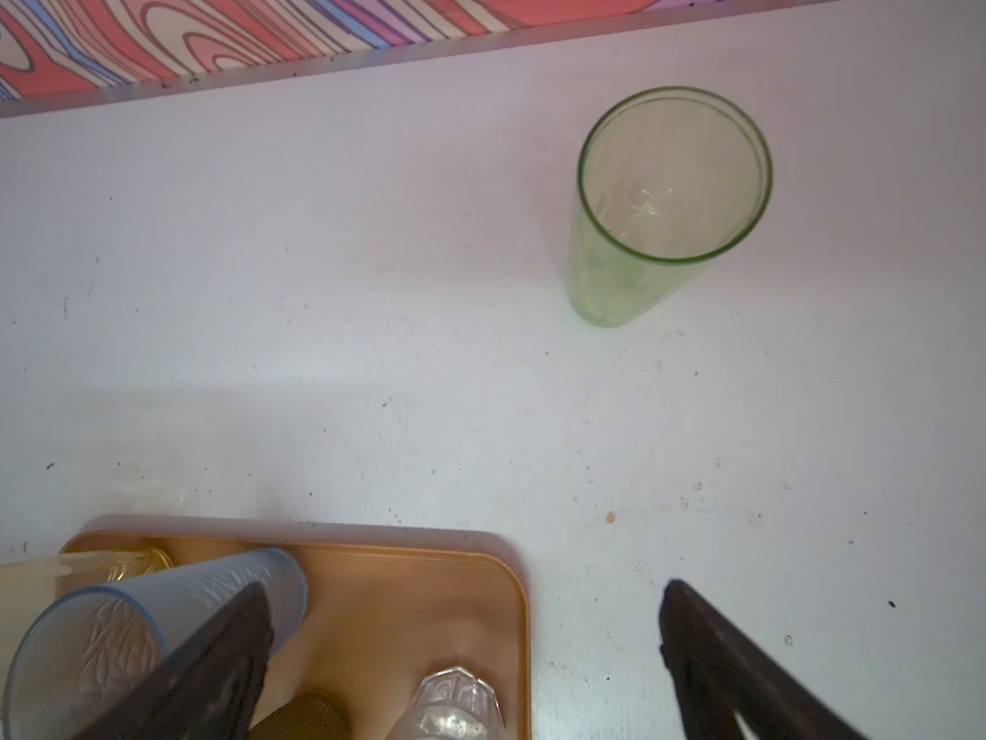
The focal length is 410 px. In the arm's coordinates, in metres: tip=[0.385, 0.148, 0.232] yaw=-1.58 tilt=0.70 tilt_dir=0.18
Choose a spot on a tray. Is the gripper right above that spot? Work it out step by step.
Tray: pixel (422, 596)
Where the gripper would land: (500, 509)
Gap right in the picture ~ -0.057 m
Gap up in the picture ~ -0.057 m
Picture right, in the arm's axes = (cos(yaw), sin(yaw)) = (cos(-1.58), sin(-1.58)) = (-0.009, -1.000)
Picture up, in the arm's axes = (-sin(yaw), cos(yaw)) = (1.000, -0.009)
Move = gap right * picture right + gap up * picture up = -0.057 * (-0.009, -1.000) + (-0.057) * (1.000, -0.009) = (-0.056, 0.058) m
Target = tip + move = (0.385, 0.148) + (-0.056, 0.058) = (0.329, 0.206) m
Length of the move = sqrt((-0.056)**2 + 0.058**2) = 0.081 m
Lined up (within 0.02 m)? 0.081 >= 0.02, so no
